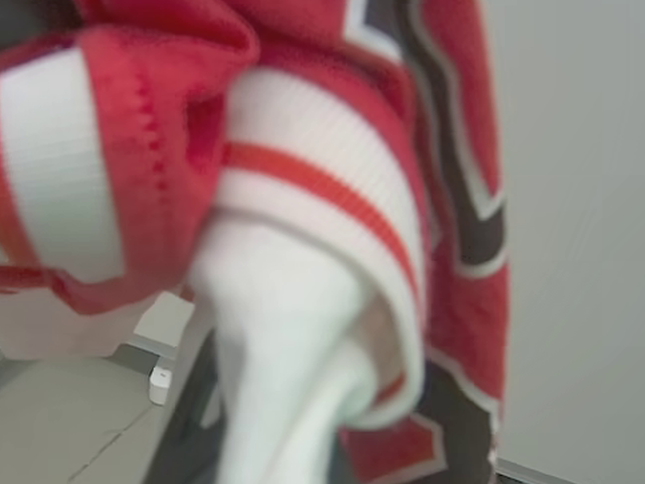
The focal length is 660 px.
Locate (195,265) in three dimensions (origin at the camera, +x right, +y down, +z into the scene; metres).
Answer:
(-0.015, 0.003, 0.073)

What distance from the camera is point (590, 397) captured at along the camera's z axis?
24.16 inches

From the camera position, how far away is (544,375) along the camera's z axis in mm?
622

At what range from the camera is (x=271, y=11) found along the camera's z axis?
0.251 feet

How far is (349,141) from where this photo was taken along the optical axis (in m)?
0.077

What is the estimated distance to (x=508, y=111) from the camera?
54.6 centimetres

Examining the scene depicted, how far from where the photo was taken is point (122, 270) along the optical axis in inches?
2.77

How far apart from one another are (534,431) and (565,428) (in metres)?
0.029

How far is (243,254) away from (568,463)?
0.665 meters

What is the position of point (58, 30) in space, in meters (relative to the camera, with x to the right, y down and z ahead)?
(-0.032, -0.025, 0.078)

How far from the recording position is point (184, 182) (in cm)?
6.8

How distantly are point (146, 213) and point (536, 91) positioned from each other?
1.683 ft

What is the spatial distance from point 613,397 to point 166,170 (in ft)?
2.048

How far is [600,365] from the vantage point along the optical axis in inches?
23.62

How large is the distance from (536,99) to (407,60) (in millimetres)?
485

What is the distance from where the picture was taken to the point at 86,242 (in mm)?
67

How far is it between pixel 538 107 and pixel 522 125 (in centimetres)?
1.7

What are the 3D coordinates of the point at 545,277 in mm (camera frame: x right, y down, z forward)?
(191, 32, 587)
